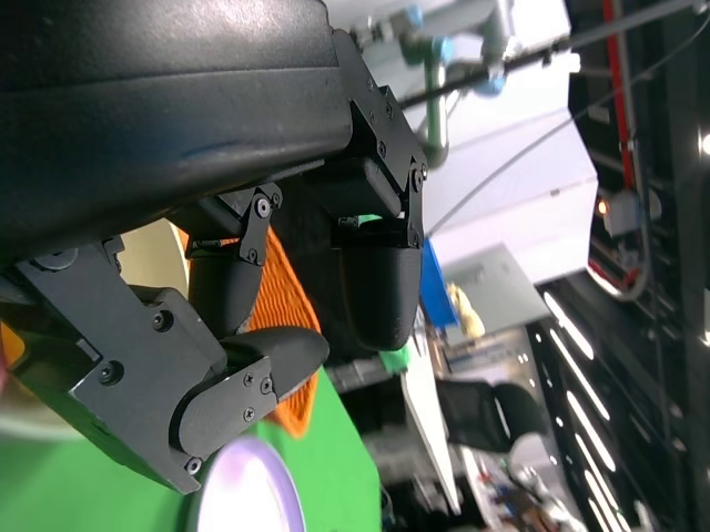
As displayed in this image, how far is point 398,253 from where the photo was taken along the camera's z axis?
134 millimetres

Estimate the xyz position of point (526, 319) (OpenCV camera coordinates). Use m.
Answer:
(0.534, 0.171, 1.417)

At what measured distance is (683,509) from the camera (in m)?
4.29

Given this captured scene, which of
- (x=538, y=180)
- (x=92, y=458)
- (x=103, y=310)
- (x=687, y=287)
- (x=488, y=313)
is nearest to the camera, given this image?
(x=103, y=310)

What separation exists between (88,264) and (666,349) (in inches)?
195.59

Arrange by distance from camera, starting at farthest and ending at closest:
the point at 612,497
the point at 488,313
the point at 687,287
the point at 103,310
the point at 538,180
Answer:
the point at 612,497
the point at 687,287
the point at 538,180
the point at 488,313
the point at 103,310

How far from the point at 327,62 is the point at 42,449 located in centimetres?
31.2

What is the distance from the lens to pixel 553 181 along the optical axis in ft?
6.53

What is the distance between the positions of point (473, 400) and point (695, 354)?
111.72 inches

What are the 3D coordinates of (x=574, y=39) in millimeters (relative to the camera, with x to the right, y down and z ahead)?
(439, -474, 893)

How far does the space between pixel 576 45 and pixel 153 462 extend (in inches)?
42.35

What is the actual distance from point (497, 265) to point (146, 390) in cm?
171.2

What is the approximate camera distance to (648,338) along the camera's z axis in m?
4.20

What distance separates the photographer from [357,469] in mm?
789

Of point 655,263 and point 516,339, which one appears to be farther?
point 516,339

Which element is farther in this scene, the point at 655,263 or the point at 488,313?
the point at 655,263

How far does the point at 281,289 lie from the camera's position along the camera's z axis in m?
0.55

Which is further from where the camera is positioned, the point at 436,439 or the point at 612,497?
the point at 612,497

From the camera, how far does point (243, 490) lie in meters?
0.44

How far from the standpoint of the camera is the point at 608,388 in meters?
4.81

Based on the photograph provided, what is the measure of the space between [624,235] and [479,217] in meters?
2.87

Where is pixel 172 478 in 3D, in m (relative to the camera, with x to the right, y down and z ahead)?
(-0.037, 0.041, 0.083)

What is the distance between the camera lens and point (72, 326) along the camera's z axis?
0.07 m
